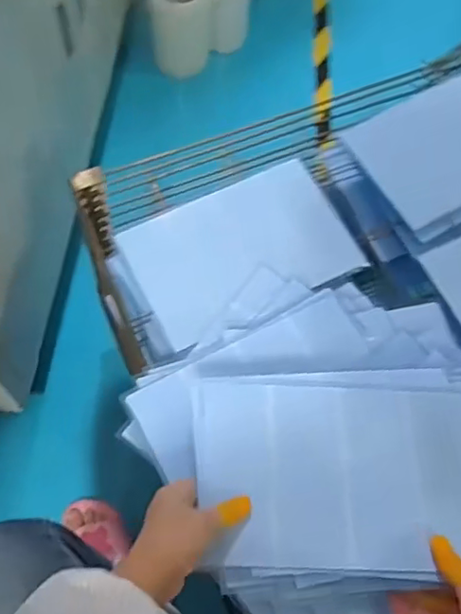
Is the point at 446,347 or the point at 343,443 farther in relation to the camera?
the point at 446,347

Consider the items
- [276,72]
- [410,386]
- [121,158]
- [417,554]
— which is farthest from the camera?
[276,72]

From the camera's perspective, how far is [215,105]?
148.6 cm

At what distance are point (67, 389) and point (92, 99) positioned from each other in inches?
24.47

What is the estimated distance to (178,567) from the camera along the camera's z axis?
43.7cm

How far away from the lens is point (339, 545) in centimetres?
52.4

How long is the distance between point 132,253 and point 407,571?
450 millimetres

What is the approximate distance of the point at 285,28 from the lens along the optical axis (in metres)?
1.578

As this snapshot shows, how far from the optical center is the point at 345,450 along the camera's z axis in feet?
1.831

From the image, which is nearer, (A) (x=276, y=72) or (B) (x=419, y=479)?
(B) (x=419, y=479)

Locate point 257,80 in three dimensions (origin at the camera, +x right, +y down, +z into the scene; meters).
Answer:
(0.068, -0.573, 1.527)

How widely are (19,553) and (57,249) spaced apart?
2.188ft

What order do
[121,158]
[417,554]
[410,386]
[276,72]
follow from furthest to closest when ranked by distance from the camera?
[276,72] → [121,158] → [410,386] → [417,554]

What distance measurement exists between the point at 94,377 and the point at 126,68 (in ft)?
2.697

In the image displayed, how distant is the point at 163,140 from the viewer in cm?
139.6

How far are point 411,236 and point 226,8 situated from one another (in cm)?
92.9

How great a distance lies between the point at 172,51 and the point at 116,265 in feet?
3.027

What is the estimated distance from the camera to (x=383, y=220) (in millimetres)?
825

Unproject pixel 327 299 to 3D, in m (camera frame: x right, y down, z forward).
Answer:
(0.112, -0.008, 0.696)

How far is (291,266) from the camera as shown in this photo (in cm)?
72.5

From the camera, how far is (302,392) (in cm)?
58.2

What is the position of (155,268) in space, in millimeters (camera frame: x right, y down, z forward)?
(-90, -46, 703)
